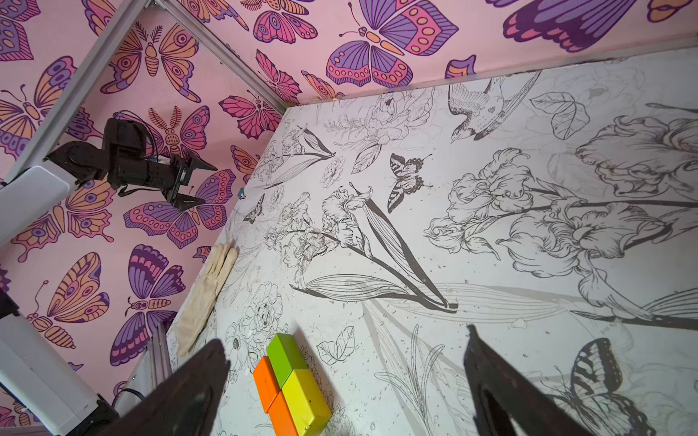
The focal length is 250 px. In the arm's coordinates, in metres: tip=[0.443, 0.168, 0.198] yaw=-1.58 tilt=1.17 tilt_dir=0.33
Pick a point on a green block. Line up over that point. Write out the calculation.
Green block: pixel (282, 350)
Where the gripper would land: (475, 375)
Offset right in the image ≈ -0.233 m
Offset up in the image ≈ 0.032 m
Image right, in the arm's axes = (cos(yaw), sin(yaw)) = (cos(-1.58), sin(-1.58)) = (-0.009, -1.000)
Image up, in the arm's axes = (-sin(yaw), cos(yaw)) = (1.000, -0.009)
Move = offset right × image right + offset up × image up = -0.233 × (-0.009, -1.000) + 0.032 × (1.000, -0.009) = (0.034, 0.233) m
Goal = tip + move = (0.443, 0.168) + (0.034, 0.233) = (0.477, 0.401) m
Distance to move = √(0.034² + 0.233²) = 0.235 m
Lined up before moving (within 0.02 m)? 0.235 ≥ 0.02, so no
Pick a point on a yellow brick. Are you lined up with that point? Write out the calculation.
Yellow brick: pixel (309, 409)
Where the gripper would land: (475, 375)
Offset right in the image ≈ -0.176 m
Offset up in the image ≈ -0.028 m
Image right, in the arm's axes = (cos(yaw), sin(yaw)) = (cos(-1.58), sin(-1.58)) = (-0.009, -1.000)
Image up, in the arm's axes = (-sin(yaw), cos(yaw)) = (1.000, -0.009)
Move = offset right × image right + offset up × image up = -0.176 × (-0.009, -1.000) + (-0.028) × (1.000, -0.009) = (-0.026, 0.176) m
Goal = tip + move = (0.443, 0.168) + (-0.026, 0.176) = (0.417, 0.344) m
Distance to move = √((-0.026)² + 0.176²) = 0.178 m
Lined up (within 0.02 m)? 0.178 ≥ 0.02, so no
